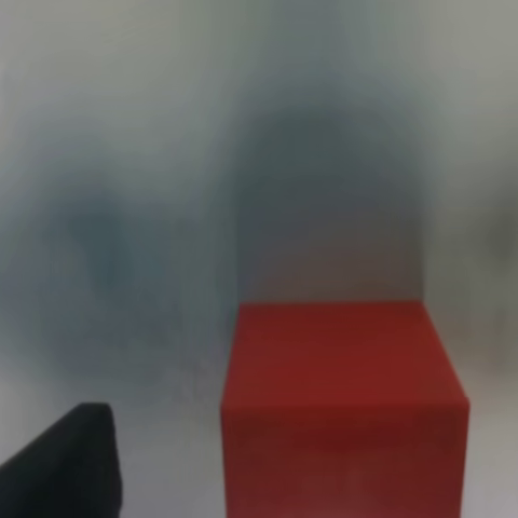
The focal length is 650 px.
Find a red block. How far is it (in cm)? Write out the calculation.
Position in the image: (345, 405)
Edges: (221, 410), (468, 410)
Size in pixels = 468 - 221 = 247 px
Physical size ≈ 4.1 cm
Depth = focal length × physical size / size in pixels = 650 × 4.1 / 247 = 10.8 cm
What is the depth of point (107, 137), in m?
0.140
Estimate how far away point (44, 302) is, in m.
0.153
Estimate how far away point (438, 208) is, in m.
0.144
